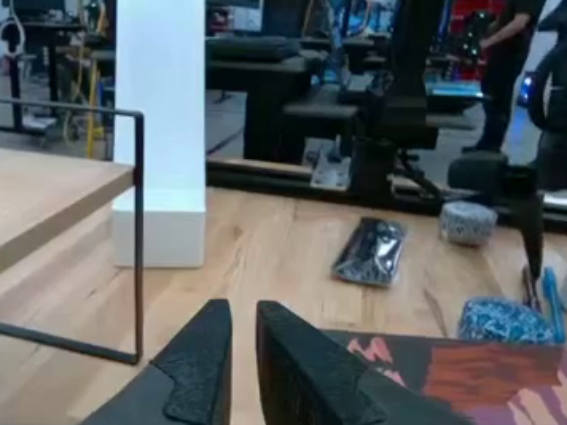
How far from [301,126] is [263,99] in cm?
9.5

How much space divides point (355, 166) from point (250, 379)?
44.0 cm

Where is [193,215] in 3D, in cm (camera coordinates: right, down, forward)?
(-8.9, 0.3, 50.3)

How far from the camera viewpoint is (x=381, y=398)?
66 millimetres

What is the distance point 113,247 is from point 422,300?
1.001 feet

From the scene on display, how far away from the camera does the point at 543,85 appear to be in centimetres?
42.2

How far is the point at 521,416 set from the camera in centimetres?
29.6

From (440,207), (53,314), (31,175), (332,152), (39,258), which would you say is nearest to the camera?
(31,175)

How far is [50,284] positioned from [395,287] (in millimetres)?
335

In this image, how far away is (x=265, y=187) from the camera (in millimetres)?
782

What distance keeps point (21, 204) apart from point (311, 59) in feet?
3.300

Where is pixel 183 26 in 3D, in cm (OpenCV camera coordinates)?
(-10.9, -20.2, 55.6)

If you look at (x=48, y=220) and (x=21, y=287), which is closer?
(x=48, y=220)

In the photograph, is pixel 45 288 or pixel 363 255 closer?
pixel 45 288

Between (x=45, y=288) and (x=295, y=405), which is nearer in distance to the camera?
(x=295, y=405)

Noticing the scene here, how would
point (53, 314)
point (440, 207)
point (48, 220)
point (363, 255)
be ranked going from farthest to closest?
point (440, 207), point (363, 255), point (53, 314), point (48, 220)

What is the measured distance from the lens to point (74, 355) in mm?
357

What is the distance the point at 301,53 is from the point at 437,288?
830 millimetres

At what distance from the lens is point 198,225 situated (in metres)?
0.508

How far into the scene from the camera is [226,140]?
1121mm

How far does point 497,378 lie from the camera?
0.327 metres

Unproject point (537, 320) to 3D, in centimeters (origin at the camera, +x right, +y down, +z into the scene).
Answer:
(18.7, 8.2, 41.6)

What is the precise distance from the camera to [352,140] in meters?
0.746
